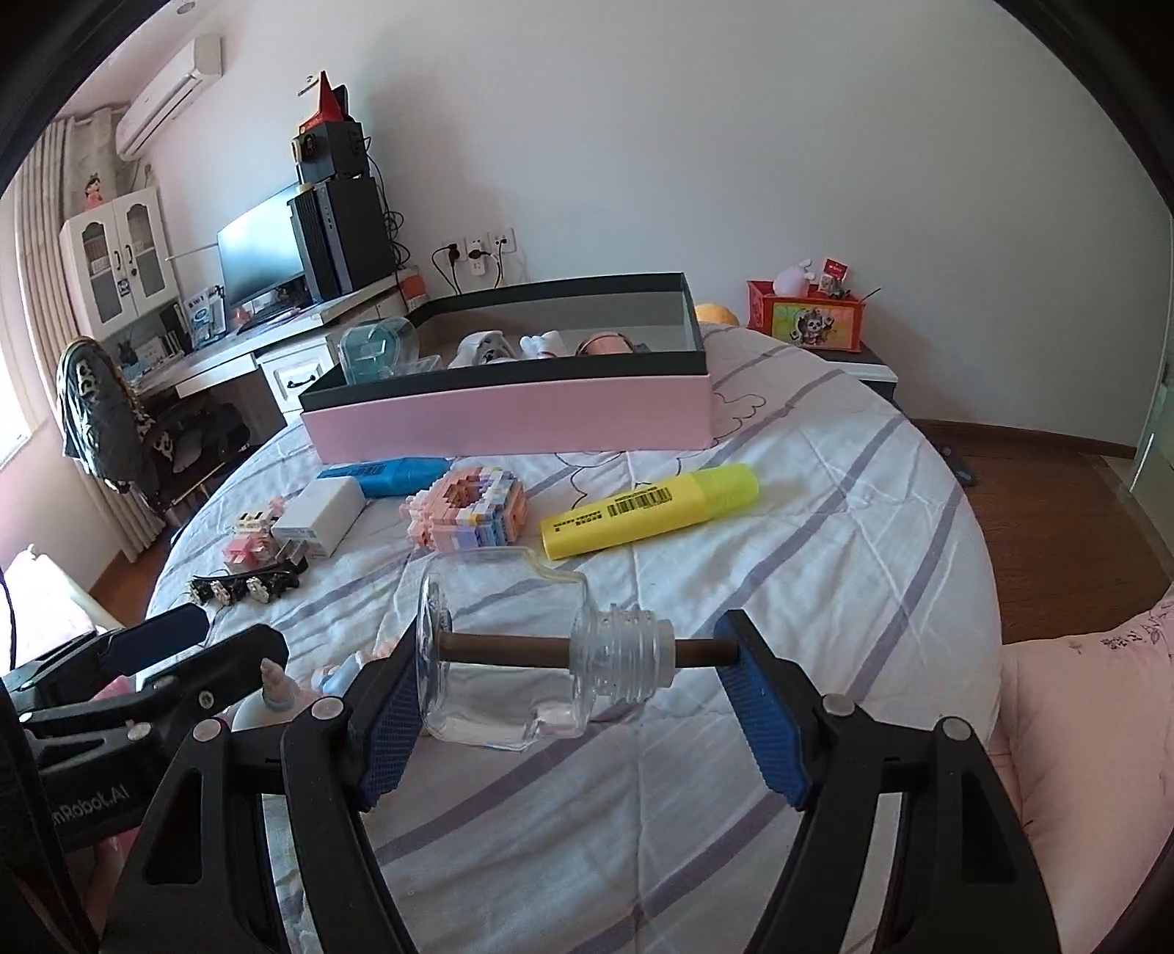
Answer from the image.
Question: Range to the yellow highlighter, in cm?
Answer: 19.7 centimeters

Question: Give the true size of the yellow highlighter along its longest axis. (in cm)
Answer: 10.3 centimeters

Question: How far apart, point to point, are the yellow highlighter seen at (703, 494) and the white charger block seen at (328, 508), in cm?
Answer: 19.7 centimeters

